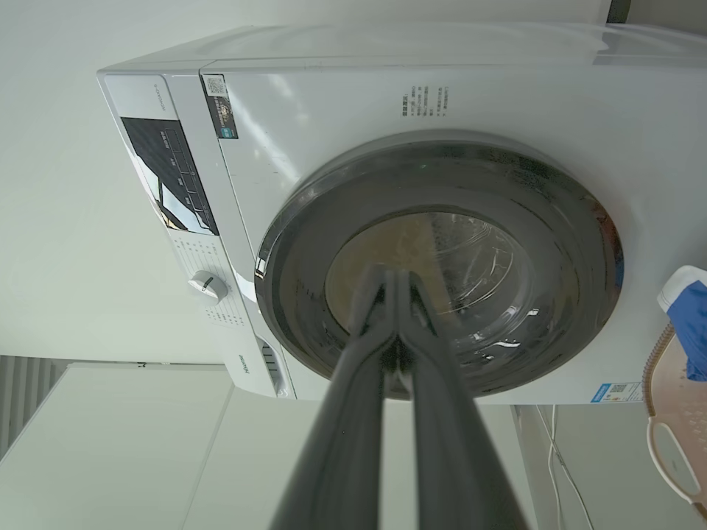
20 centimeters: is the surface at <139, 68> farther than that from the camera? yes
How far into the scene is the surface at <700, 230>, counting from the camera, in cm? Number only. 41.5
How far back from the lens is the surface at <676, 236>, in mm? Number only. 425
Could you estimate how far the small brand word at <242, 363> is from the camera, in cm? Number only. 70.8
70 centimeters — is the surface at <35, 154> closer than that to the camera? no
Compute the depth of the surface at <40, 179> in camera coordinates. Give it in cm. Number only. 123.8
